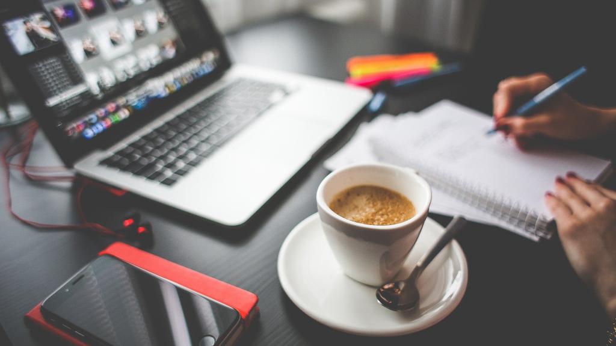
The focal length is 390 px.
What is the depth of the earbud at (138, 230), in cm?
53.6
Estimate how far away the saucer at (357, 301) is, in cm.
43.4
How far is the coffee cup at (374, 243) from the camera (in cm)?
41.8
